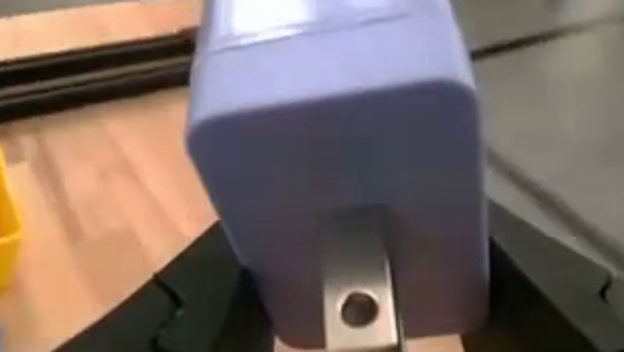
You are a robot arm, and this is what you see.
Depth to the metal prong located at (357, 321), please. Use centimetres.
Roughly 7.4 centimetres.
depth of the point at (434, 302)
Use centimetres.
Estimated at 8.6 centimetres.
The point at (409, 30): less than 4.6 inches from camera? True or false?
True
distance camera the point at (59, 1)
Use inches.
I'd estimate 100.6 inches.
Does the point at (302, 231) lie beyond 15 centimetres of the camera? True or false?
False
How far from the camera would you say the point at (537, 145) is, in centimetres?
Looks like 228.4 centimetres.
